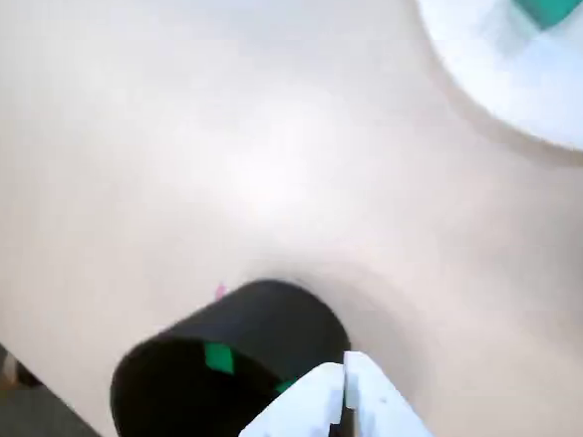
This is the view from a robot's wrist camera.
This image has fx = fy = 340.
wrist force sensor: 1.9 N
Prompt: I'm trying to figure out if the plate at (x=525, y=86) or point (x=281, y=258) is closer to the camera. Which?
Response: plate at (x=525, y=86)

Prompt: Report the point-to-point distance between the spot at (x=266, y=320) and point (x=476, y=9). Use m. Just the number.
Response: 0.195

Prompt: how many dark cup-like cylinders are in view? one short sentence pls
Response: There is one dark cup-like cylinder in view.

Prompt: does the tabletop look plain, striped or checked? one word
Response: Plain

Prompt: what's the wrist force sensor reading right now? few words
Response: 1.9 N

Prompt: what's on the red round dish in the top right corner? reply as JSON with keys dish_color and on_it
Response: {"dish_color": "white, not red", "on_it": "something green, partly cut off by the frame"}

